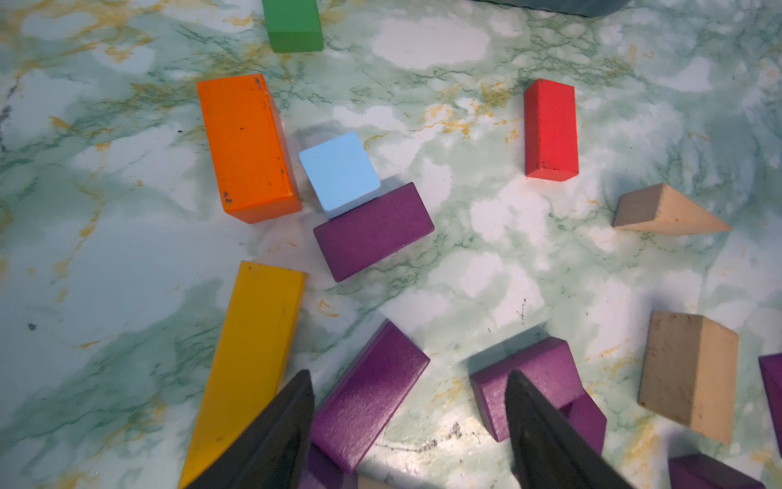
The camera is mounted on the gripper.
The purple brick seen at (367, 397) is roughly 1.2 inches across.
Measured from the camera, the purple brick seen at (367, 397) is 5.3 inches away.
